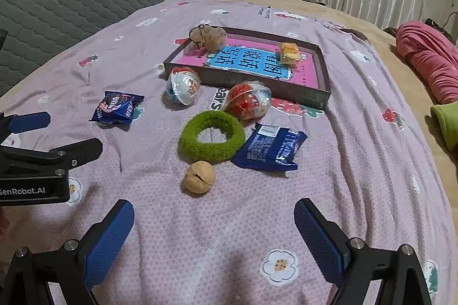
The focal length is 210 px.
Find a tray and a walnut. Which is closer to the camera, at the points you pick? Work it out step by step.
Tray: pixel (320, 96), depth ≈ 30.5 cm
Walnut: pixel (198, 176), depth ≈ 19.0 cm
Comparison: 19.0 < 30.5
Closer: walnut
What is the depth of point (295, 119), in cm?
28.6
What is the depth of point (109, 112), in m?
0.26
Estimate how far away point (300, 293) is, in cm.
13.3
